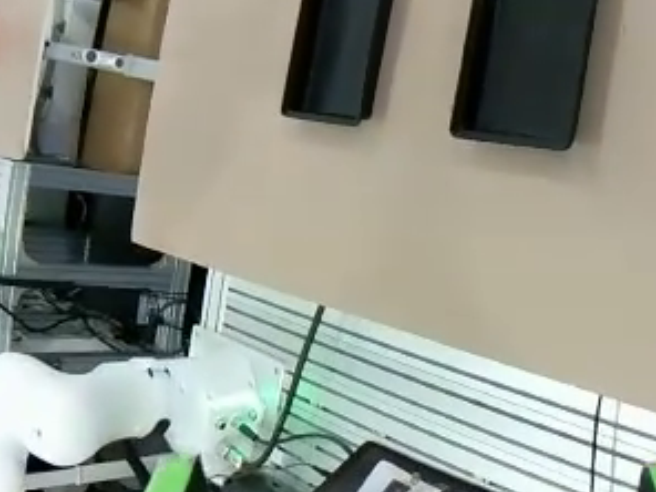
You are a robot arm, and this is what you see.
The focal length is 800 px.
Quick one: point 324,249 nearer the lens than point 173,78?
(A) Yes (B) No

(A)

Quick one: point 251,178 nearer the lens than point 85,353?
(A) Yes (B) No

(A)

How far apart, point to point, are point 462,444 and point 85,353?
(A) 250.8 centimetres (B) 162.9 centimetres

(B)

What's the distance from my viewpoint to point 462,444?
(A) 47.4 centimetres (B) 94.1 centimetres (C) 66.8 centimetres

(B)

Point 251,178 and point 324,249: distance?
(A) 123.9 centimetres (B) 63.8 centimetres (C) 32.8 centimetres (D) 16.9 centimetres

(D)

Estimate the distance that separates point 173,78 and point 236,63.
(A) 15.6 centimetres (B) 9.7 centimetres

(A)

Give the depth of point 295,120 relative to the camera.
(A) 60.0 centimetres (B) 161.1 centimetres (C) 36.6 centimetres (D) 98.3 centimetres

(D)

